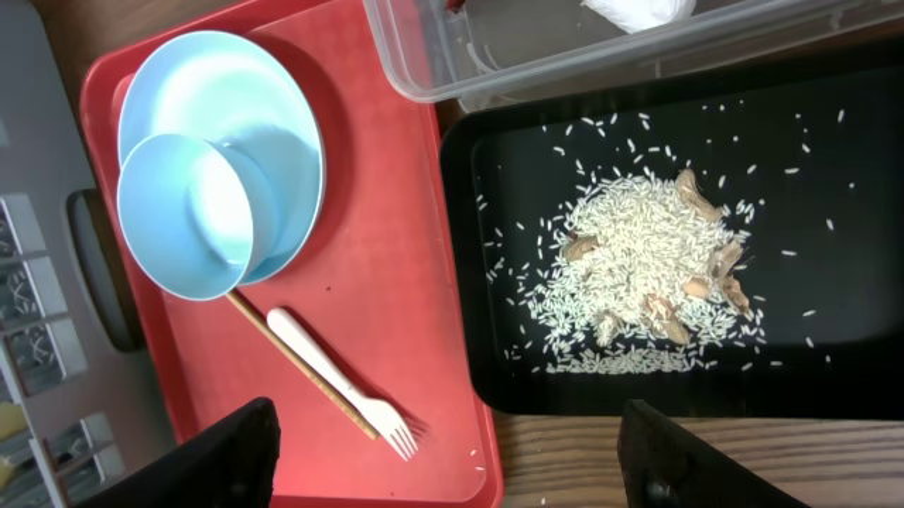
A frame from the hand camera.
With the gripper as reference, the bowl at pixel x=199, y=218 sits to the left.
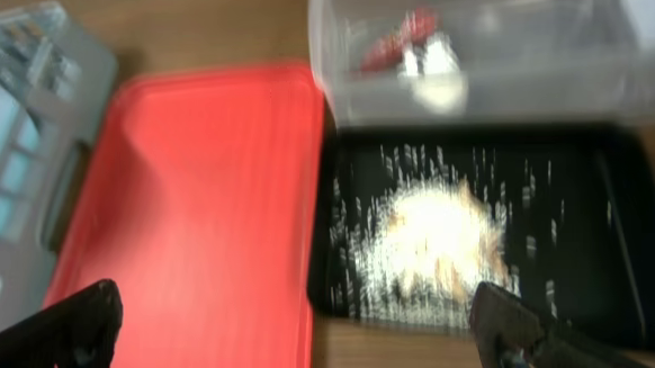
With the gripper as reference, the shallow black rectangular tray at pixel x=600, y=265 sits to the right.
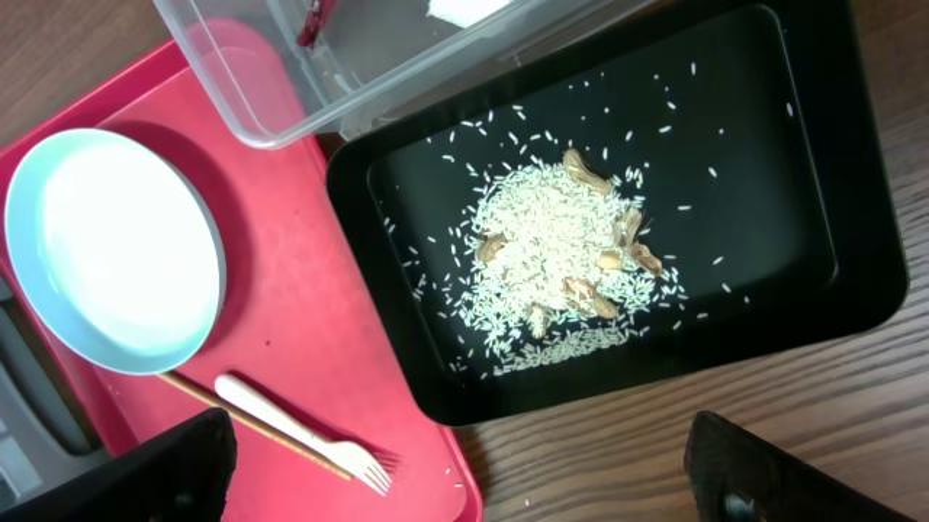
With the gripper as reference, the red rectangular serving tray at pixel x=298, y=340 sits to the left.
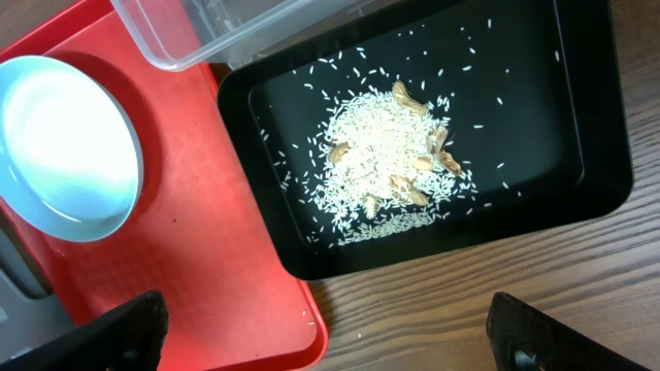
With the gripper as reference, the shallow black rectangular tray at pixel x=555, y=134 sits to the right.
